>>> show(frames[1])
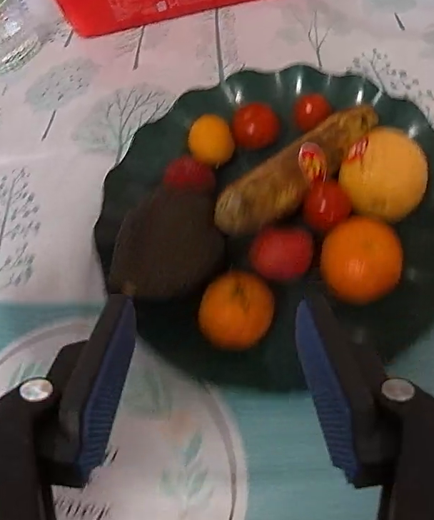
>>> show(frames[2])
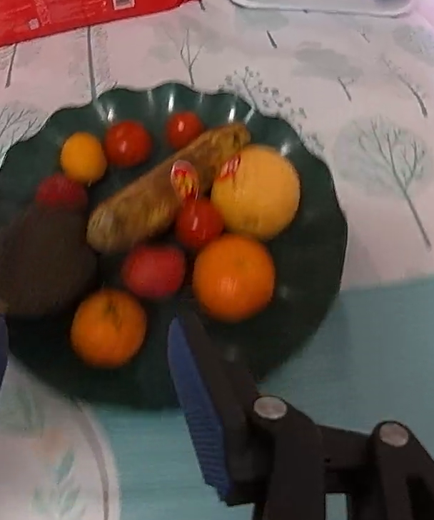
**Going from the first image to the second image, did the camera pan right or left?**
Right.

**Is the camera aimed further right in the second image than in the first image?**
Yes.

